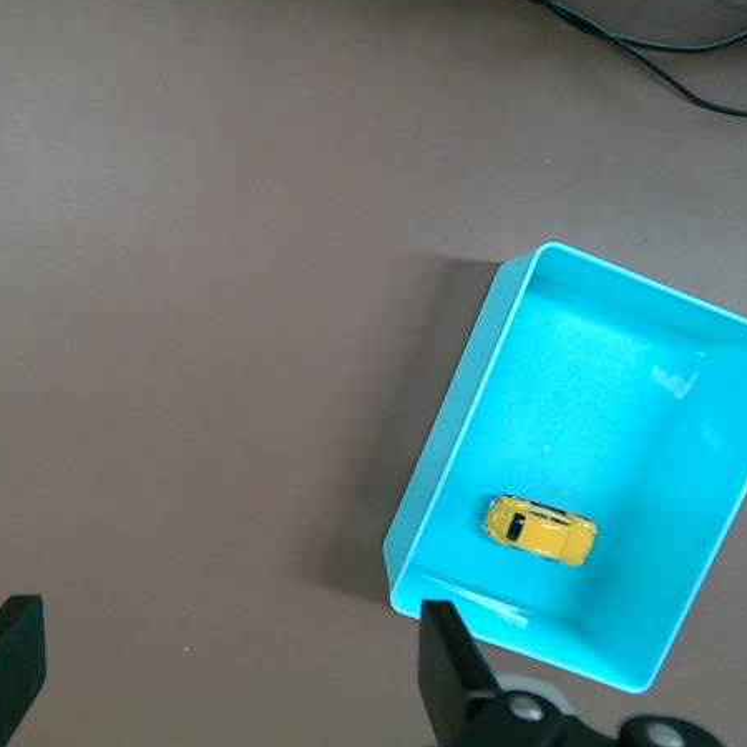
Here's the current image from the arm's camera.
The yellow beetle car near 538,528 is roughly 43 millimeters across.
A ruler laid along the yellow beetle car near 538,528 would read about 101 millimeters.
